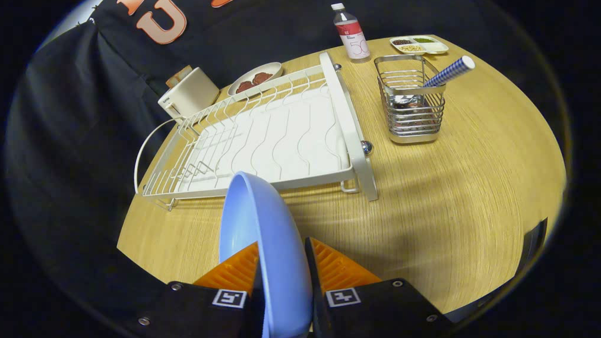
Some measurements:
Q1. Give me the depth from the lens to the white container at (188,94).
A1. About 0.485 m

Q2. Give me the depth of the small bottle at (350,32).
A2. About 0.315 m

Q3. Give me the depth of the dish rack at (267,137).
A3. About 0.341 m

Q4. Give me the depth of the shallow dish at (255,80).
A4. About 0.532 m

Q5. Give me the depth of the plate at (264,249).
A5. About 0.089 m

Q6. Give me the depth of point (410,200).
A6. About 0.192 m

